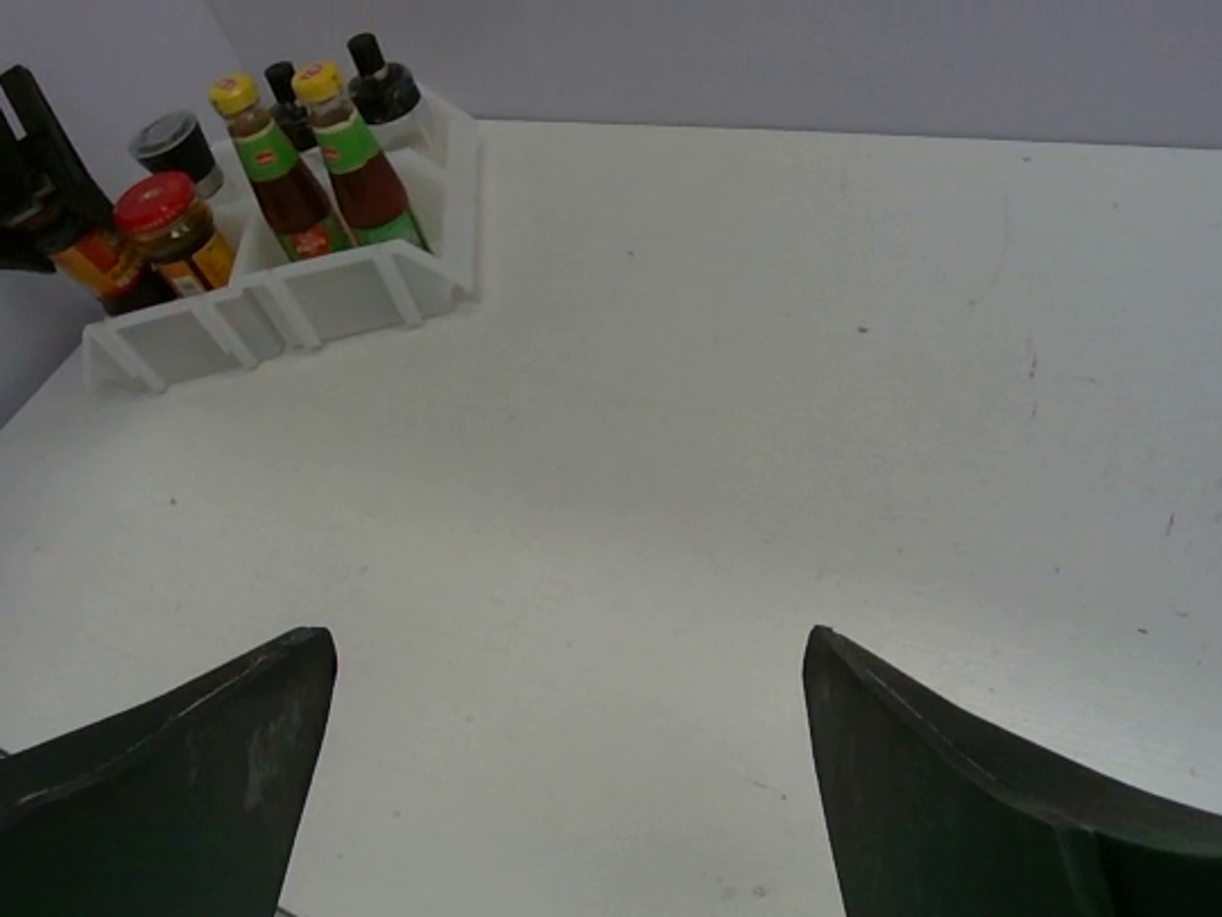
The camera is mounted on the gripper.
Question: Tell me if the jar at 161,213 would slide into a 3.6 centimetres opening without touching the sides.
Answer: no

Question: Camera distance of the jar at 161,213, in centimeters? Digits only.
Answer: 67

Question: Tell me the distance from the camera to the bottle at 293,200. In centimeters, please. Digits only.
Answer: 67

